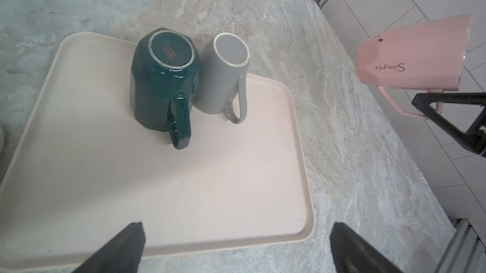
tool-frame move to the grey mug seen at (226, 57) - Left 1.1 centimetres, then up 4.0 centimetres, then forward 19.5 centimetres
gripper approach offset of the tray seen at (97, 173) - 12.2 centimetres
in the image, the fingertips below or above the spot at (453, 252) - Above
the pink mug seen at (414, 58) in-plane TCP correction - Right 22.2 centimetres, then up 4.0 centimetres
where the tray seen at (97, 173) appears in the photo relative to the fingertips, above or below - Above
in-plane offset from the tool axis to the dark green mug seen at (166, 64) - Left 6.7 centimetres, then up 4.4 centimetres
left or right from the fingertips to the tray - Left
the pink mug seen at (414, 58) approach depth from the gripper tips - 18.7 centimetres
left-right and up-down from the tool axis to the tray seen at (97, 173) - Left 16.1 centimetres, then down 7.0 centimetres
